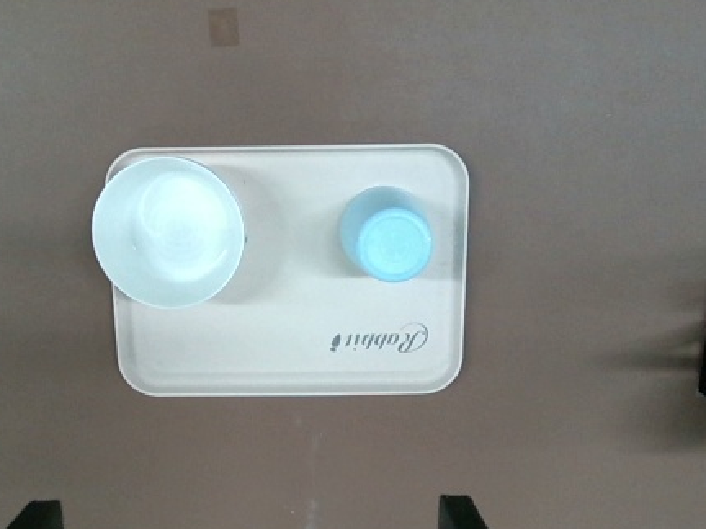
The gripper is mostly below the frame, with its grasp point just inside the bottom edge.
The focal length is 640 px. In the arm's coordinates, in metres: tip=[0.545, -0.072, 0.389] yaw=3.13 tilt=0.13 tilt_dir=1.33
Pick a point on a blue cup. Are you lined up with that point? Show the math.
Blue cup: pixel (384, 231)
Going straight down, the gripper lands at: (295, 244)
Error right in the picture ≈ 0.067 m
Error up in the picture ≈ 0.025 m
Picture right, in the arm's axes = (cos(yaw), sin(yaw)) = (cos(3.13), sin(3.13)) = (-1.000, 0.012)
Picture up, in the arm's axes = (-sin(yaw), cos(yaw)) = (-0.012, -1.000)
Move = error right × picture right + error up × picture up = 0.067 × (-1.000, 0.012) + 0.025 × (-0.012, -1.000) = (-0.067, -0.024) m
Goal = tip + move = (0.545, -0.072) + (-0.067, -0.024) = (0.478, -0.096) m
Length of the move = √((-0.067)² + (-0.024)²) = 0.071 m
Lined up (within 0.02 m)? 0.071 ≥ 0.02, so no
